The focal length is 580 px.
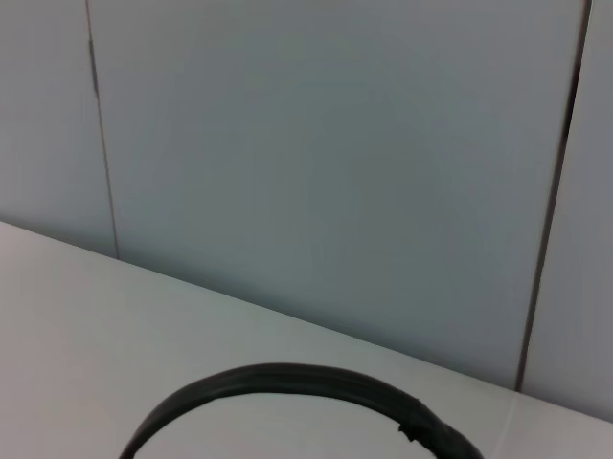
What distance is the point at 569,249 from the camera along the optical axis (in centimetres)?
35.2

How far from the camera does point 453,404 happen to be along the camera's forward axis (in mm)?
382

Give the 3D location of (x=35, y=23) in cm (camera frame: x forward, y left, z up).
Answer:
(52.9, 25.1, 18.8)

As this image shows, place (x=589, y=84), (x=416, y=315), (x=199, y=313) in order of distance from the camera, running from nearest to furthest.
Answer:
(x=589, y=84) → (x=416, y=315) → (x=199, y=313)

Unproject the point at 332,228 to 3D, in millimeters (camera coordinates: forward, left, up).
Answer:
(438, -15, 2)

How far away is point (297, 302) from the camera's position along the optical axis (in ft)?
1.58

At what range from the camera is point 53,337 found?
44.1 cm

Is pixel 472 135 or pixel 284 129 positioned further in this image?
pixel 284 129

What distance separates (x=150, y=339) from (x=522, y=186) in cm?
28.6

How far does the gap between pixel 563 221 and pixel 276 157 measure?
0.21m

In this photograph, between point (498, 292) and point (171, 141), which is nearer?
point (498, 292)

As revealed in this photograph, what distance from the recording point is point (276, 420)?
36.2 cm

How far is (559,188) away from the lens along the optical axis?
34.3 cm

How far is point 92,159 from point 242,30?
220 mm

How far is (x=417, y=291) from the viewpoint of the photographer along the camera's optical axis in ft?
1.37

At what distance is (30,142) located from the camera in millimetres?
590

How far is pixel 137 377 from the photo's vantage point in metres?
0.40

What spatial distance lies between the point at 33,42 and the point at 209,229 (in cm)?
24.3

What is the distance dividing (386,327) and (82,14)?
1.195 ft

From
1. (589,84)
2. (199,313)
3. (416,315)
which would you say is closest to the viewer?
(589,84)

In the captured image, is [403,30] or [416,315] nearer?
[403,30]

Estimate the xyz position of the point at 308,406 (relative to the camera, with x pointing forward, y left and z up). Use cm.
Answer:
(37.5, 0.3, -11.4)

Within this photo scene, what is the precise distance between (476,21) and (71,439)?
33.8 centimetres
